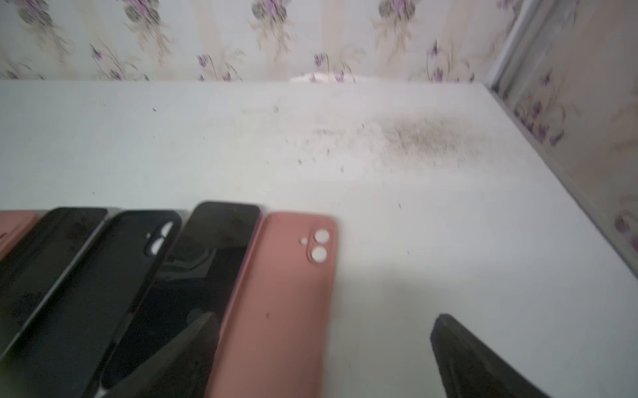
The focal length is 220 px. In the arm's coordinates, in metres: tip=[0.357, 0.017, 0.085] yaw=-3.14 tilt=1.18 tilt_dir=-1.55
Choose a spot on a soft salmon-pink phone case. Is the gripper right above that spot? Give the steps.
Soft salmon-pink phone case: pixel (269, 355)
Where the gripper would land: (325, 355)
Offset right in the image ≈ -0.039 m
Offset up in the image ≈ 0.000 m
Image right, in the arm's axes = (cos(yaw), sin(yaw)) = (cos(-3.14), sin(-3.14)) = (-1.000, -0.002)
Image up, in the arm's axes = (-sin(yaw), cos(yaw)) = (0.002, -1.000)
Move = offset right · image right + offset up · image up = -0.039 · (-1.000, -0.002) + 0.000 · (0.002, -1.000) = (0.039, 0.000) m
Target = tip + move = (0.357, 0.017) + (0.039, 0.000) = (0.396, 0.017) m
Distance to move = √(0.039² + 0.000²) = 0.039 m
Lined up (within 0.02 m)? 0.039 ≥ 0.02, so no
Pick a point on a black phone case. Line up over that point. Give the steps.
Black phone case: pixel (56, 355)
Where the gripper would land: (325, 355)
Offset right in the image ≈ -0.189 m
Offset up in the image ≈ 0.002 m
Image right, in the arm's axes = (cos(yaw), sin(yaw)) = (cos(-3.14), sin(-3.14)) = (-1.000, -0.002)
Image up, in the arm's axes = (-sin(yaw), cos(yaw)) = (0.002, -1.000)
Move = offset right · image right + offset up · image up = -0.189 · (-1.000, -0.002) + 0.002 · (0.002, -1.000) = (0.189, -0.002) m
Target = tip + move = (0.357, 0.017) + (0.189, -0.002) = (0.546, 0.015) m
Distance to move = √(0.189² + (-0.002)²) = 0.189 m
Already lined up (within 0.02 m)? 0.189 ≥ 0.02, so no
